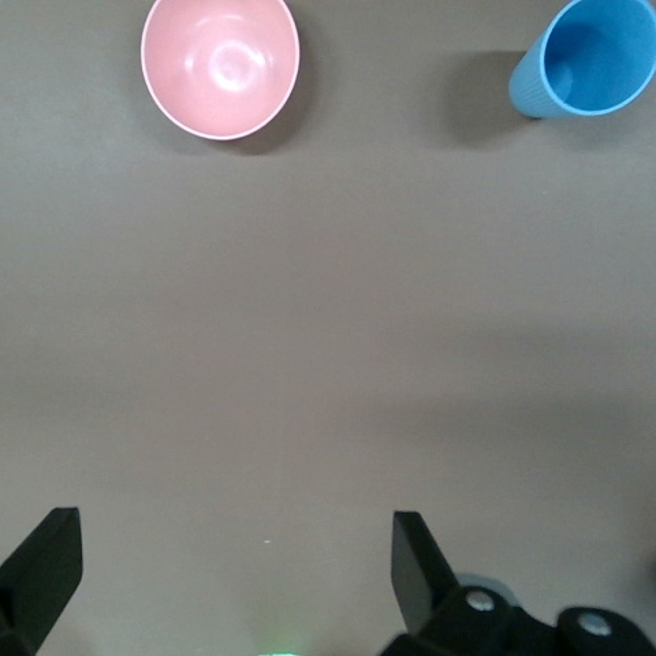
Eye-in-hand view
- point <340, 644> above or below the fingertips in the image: Below.
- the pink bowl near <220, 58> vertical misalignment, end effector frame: 270 mm up.
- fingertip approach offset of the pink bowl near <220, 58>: 352 mm.
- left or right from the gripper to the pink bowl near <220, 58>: Left.
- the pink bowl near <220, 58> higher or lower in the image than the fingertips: Higher.
